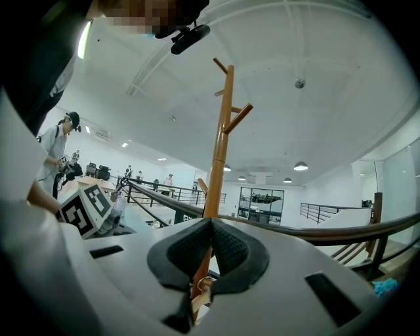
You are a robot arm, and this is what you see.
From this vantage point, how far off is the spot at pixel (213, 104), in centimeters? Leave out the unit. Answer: 263
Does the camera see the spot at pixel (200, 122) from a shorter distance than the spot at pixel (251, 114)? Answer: no
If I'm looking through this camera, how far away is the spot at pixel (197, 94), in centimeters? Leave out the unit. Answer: 237
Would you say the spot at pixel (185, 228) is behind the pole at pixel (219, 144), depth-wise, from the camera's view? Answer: no
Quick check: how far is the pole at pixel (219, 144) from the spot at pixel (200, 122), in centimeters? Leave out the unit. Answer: 367
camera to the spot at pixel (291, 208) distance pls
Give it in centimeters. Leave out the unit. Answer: 539
